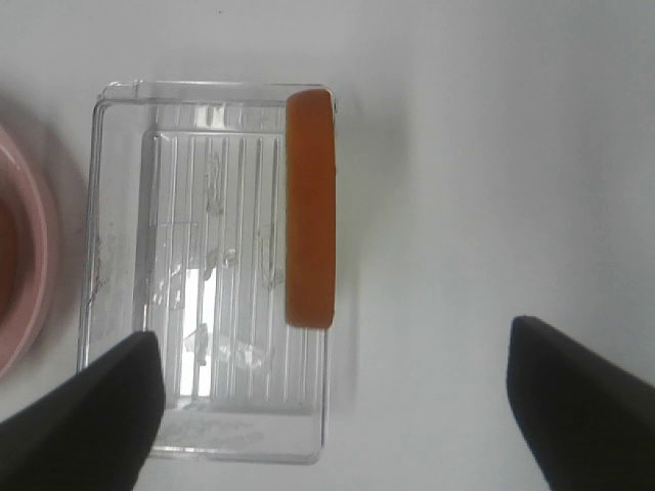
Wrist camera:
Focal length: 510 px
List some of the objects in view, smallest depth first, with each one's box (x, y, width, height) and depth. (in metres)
brown round object: [286, 89, 50, 239]; 0.188 m
brown round object: [0, 203, 18, 113]; 0.315 m
pink bowl: [0, 127, 58, 250]; 0.330 m
clear plastic tray: [79, 82, 249, 381]; 0.332 m

